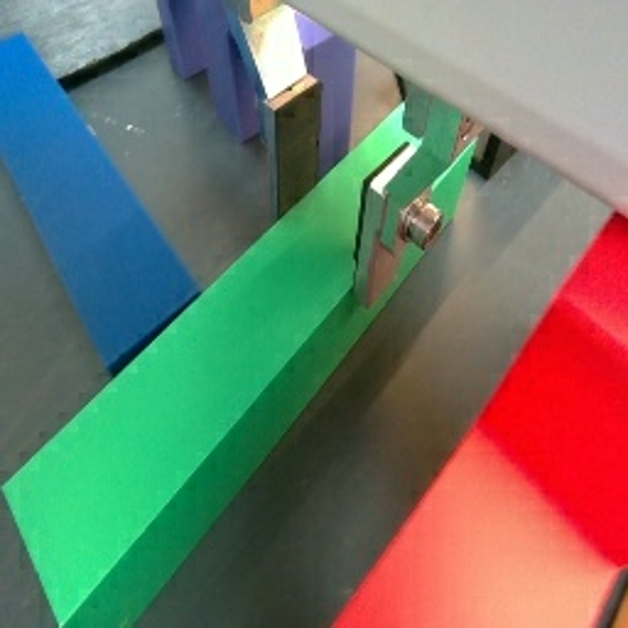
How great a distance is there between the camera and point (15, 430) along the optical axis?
0.505ft

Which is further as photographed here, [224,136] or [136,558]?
[224,136]

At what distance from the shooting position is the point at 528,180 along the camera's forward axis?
0.217 metres

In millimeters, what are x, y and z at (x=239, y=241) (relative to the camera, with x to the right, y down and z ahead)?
(-35, -29, 198)

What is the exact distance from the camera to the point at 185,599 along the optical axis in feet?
0.416

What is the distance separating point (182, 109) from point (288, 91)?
5.34 inches

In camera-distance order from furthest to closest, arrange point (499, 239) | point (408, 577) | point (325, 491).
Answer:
point (499, 239) > point (325, 491) > point (408, 577)

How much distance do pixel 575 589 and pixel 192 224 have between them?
189 mm

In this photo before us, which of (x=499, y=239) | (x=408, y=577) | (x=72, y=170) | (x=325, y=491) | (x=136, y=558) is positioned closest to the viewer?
(x=408, y=577)

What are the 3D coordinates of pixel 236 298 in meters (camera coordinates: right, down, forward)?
(-0.026, -0.005, 0.143)

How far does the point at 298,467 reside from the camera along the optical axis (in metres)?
0.146

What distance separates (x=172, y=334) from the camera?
13.6 cm

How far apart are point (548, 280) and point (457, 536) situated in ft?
0.489

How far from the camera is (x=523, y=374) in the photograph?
67 millimetres

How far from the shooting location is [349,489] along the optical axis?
0.466ft

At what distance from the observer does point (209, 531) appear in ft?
0.447

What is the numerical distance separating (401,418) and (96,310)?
0.387 feet

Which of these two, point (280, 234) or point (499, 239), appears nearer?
point (280, 234)

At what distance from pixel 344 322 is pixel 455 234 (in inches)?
3.27

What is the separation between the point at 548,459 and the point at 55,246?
0.548ft

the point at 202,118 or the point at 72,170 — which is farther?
the point at 202,118

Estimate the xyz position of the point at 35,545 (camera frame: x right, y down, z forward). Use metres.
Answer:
(-0.076, 0.048, 0.106)

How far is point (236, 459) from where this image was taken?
0.135m
